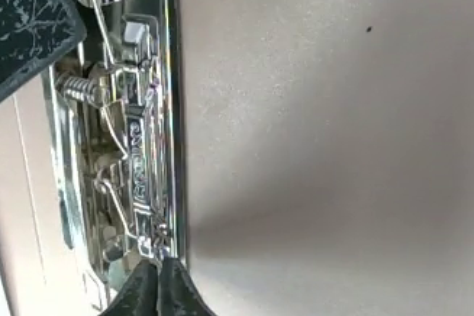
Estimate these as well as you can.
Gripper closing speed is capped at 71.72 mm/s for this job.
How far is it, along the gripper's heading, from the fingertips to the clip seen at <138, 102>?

roughly 2.3 centimeters

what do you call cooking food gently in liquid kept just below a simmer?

Poaching

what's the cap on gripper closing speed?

71.72 mm/s

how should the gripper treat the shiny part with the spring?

Grip it by the solid metal frame and keep clear of the spring and thin wire parts, since they could move or snag.

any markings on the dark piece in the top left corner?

Yes, it's covered in light scratches and scuffs.

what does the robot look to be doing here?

It seems to be reaching for or lining up with the shiny metal mechanism using its dark fingertips.

